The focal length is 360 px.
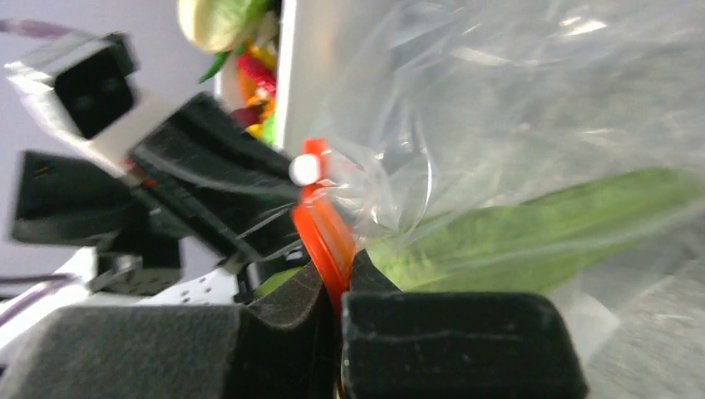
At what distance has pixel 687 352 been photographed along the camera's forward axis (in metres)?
0.208

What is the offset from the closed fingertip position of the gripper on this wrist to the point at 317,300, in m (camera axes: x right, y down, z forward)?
(-0.004, 0.004, -0.068)

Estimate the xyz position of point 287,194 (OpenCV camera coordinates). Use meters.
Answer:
(-0.039, -0.002, 0.199)

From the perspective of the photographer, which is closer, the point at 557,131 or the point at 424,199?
the point at 557,131

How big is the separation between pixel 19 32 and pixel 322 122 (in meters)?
0.490

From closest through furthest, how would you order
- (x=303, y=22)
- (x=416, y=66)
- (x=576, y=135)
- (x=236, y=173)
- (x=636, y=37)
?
(x=236, y=173) < (x=636, y=37) < (x=576, y=135) < (x=303, y=22) < (x=416, y=66)

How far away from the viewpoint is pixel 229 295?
469 millimetres

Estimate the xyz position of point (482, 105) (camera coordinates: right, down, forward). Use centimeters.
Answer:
(11.1, -8.3, 32.2)

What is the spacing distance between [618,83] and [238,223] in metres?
0.257

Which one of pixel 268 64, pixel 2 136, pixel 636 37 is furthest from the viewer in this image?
pixel 2 136

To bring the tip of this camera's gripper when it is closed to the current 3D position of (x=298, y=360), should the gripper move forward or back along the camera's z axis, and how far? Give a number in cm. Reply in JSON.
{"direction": "back", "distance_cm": 9.7}

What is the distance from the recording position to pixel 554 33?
264 millimetres

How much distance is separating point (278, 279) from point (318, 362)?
1.465ft

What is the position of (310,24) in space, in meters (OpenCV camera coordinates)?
(-0.044, -0.157, 0.324)

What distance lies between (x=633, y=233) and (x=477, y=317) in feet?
0.823

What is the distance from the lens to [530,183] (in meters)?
0.286

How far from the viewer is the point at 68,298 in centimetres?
32.7

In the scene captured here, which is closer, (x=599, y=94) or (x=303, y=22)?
(x=599, y=94)

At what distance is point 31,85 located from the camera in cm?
16.7

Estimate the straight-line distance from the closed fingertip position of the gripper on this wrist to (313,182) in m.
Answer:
0.056

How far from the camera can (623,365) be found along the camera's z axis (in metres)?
0.236

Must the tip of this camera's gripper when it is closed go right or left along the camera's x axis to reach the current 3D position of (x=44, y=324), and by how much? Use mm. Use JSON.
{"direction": "left", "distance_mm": 23}

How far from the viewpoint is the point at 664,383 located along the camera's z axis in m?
0.218

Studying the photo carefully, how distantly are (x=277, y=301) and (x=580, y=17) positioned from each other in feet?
0.927

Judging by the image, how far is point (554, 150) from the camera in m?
0.269

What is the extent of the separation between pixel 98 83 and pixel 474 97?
0.282 m
